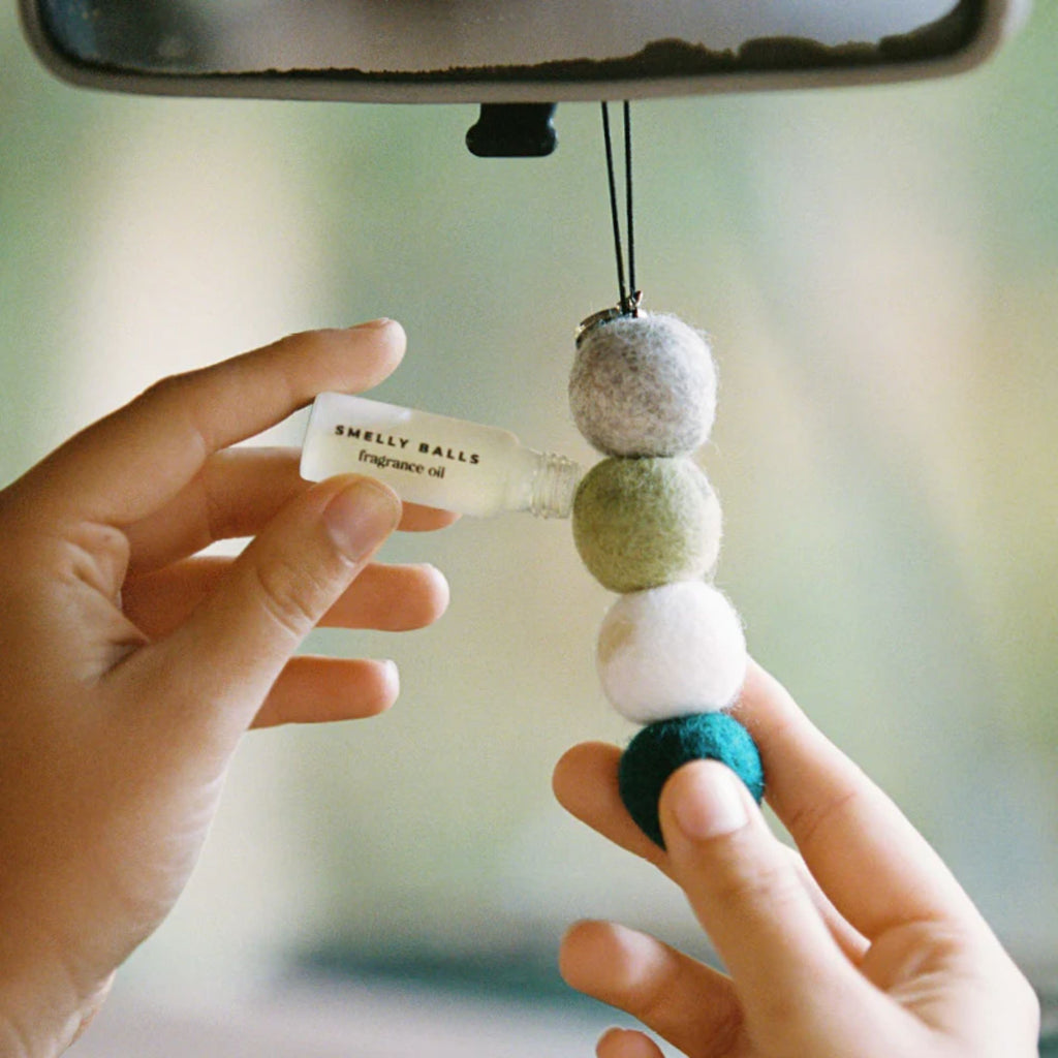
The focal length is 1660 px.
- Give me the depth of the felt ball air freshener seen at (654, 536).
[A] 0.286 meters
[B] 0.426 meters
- A
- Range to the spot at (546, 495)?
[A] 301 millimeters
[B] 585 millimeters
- A
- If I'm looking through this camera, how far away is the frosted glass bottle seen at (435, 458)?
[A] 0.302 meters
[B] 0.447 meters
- A
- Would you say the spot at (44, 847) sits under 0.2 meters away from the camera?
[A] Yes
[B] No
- B
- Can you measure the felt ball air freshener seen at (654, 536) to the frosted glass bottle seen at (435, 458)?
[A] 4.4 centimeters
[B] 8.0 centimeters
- A
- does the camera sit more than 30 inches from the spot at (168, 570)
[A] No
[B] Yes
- A
